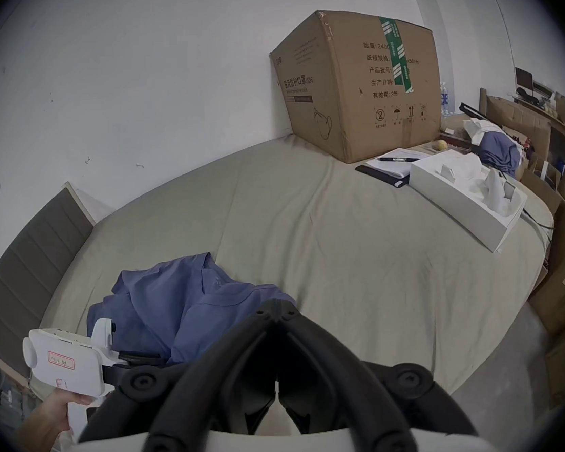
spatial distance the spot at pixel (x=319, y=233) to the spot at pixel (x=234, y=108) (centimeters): 90
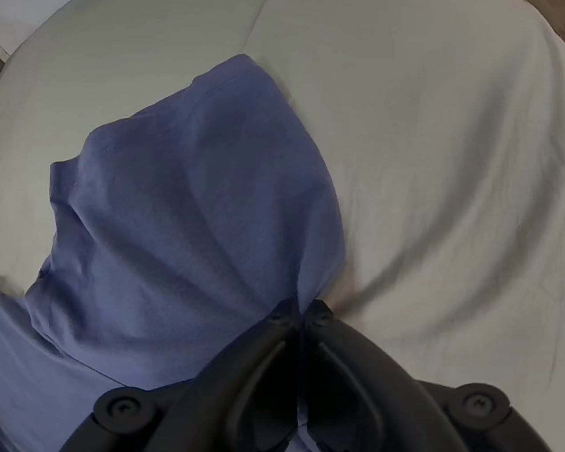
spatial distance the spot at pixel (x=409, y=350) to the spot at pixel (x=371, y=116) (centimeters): 12
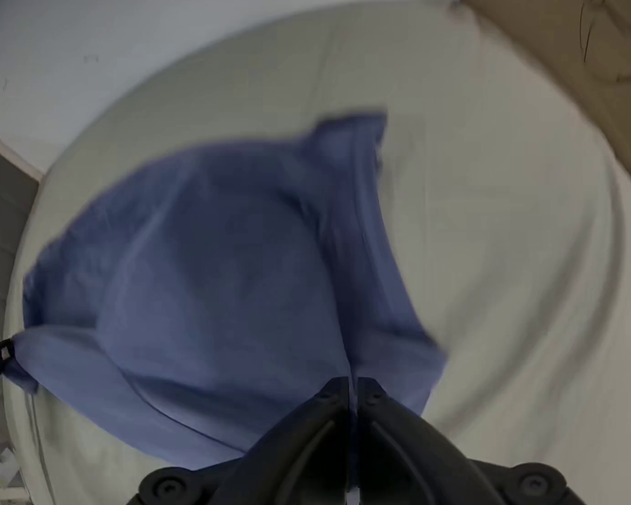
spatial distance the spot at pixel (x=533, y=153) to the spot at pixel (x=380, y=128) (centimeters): 12
